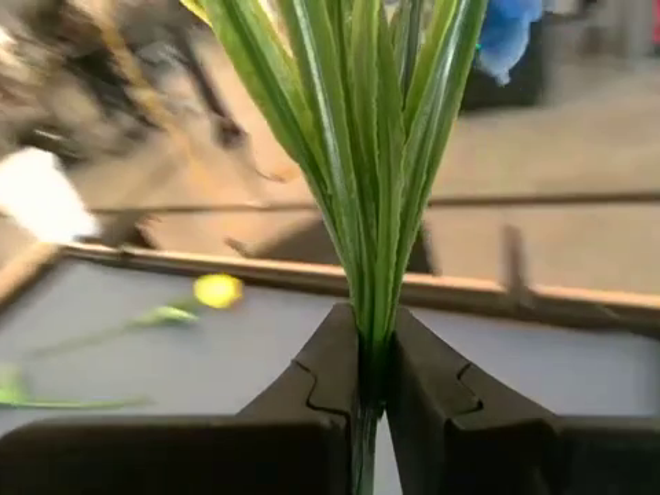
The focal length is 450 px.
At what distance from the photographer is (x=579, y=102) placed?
7.827 feet

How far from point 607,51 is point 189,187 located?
9.778 feet

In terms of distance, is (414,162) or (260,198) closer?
(414,162)

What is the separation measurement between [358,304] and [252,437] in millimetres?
64

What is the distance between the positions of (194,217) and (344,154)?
10.119ft

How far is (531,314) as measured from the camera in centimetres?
38.5

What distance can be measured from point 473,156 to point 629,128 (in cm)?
69.4

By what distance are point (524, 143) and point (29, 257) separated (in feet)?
7.146

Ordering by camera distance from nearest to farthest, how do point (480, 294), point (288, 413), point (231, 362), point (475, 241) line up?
point (288, 413), point (480, 294), point (231, 362), point (475, 241)

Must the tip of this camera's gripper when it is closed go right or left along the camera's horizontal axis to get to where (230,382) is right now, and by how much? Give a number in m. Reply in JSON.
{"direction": "left", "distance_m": 0.111}

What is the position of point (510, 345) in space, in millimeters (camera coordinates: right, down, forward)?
(153, 83, 375)

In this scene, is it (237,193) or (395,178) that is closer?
(395,178)

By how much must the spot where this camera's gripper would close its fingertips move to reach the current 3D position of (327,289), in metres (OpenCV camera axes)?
(-0.012, 0.027, 0.390)

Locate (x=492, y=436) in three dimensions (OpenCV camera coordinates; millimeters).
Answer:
(18, 21, 49)

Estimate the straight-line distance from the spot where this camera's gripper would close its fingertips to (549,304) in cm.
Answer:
32.3

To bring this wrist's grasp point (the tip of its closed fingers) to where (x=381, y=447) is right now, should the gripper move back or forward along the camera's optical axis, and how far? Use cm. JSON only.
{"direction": "forward", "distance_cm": 23.5}

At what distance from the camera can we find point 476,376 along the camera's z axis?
0.227ft

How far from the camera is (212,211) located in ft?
9.913

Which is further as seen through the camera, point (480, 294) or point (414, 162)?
point (480, 294)

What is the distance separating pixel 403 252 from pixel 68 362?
605 mm

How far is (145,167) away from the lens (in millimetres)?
4049

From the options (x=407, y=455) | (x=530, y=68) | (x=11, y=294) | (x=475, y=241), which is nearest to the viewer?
(x=407, y=455)

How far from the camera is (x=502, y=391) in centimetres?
6.5

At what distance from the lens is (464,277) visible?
1.674m

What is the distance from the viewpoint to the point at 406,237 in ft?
0.313

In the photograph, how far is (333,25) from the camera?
0.087 meters

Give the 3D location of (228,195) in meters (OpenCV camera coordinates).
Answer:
(-0.703, -0.359, 3.107)
